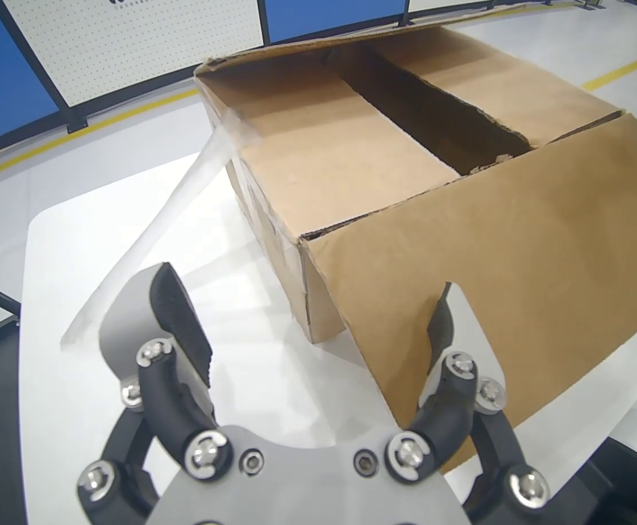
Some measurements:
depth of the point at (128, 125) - 1.714 m
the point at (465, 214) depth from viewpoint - 0.153 m
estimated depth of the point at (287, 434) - 0.228 m
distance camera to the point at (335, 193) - 0.167 m
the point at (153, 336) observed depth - 0.081 m
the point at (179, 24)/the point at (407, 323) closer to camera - the point at (407, 323)
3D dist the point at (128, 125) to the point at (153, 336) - 2.235 m
